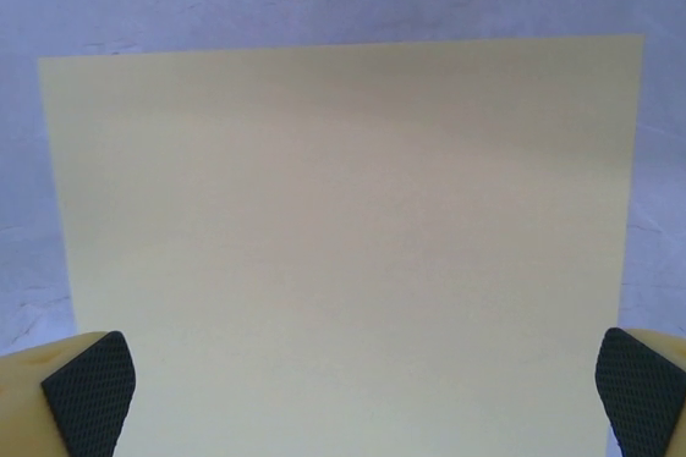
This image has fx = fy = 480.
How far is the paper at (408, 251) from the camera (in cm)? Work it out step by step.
Real size ≈ 19.5 cm
Endpoints: (67, 251), (623, 251)
Apparent size = 623 − 67 = 556 px
Distance from the camera = focal length × real size / apparent size = 480 × 19.5 / 556 = 16.8 cm
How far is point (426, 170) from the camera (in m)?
0.149
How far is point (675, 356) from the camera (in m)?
0.075
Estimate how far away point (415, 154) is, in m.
0.149
